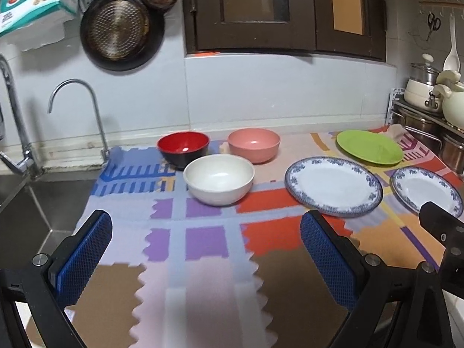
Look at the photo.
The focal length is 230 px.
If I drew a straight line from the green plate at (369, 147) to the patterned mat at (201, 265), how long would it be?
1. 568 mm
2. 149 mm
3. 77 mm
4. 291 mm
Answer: 1
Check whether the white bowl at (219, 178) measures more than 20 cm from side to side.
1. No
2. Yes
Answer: 1
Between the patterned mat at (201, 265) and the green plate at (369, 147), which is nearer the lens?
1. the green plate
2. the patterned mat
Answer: 2
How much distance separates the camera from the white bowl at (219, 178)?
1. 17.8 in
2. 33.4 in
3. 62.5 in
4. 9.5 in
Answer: 1
